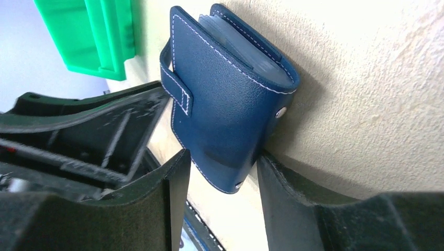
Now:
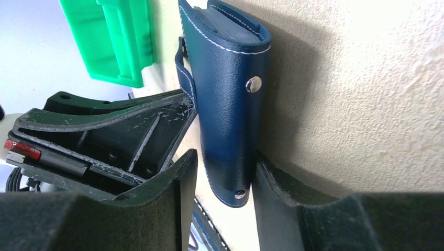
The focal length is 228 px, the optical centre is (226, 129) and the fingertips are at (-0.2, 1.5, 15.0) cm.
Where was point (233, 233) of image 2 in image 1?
[223, 222]
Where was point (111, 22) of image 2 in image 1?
[92, 12]
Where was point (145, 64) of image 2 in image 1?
[127, 56]
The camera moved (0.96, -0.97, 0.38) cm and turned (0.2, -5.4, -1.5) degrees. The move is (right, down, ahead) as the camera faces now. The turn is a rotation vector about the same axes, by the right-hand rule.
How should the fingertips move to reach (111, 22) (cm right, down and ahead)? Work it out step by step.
Match in image 1: (92, 12)
Lens distortion: small
Corrected for the turn = (92, 12) rotated by (-0.2, 5.4, 1.5) degrees = (123, 16)
Parallax in x = 123 - 111 = 12 px
Pixels from centre = 123 - 226 = -103 px
Depth = (focal length * move right - pixels from centre * move ahead) / parallax = (228 * 0.96 - (-103) * 0.38) / 12 = (218.88 - (-39.14)) / 12 = 258.02 / 12 = 21.5 cm
Right of the camera ~ -11.0 cm
Down from the camera ~ -10.2 cm
Offset = (right, down, depth) - fingertips = (-11.0, -10.2, 21.5) - (-0.2, 1.5, 15.0) = (-10.8, -11.7, 6.5) cm
Between the fingers? no
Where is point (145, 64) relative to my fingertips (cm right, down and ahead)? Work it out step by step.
Match in image 1: (127, 56)
Lens distortion: small
Corrected for the turn = (127, 56) rotated by (-0.2, 5.4, 1.5) degrees = (154, 57)
Parallax in x = 154 - 145 = 9 px, too small to triangulate
Depth by eye ~ 29.1 cm
Right of the camera = (x - centre x) * depth / focal length = (145 - 226) * 29.1 / 228 = -10.3 cm
Down from the camera = (y - centre y) * depth / focal length = (64 - 129) * 29.1 / 228 = -8.3 cm
Offset = (right, down, depth) - fingertips = (-10.3, -8.3, 29.1) - (-0.2, 1.5, 15.0) = (-10.1, -9.8, 14.1) cm
Between the fingers? no
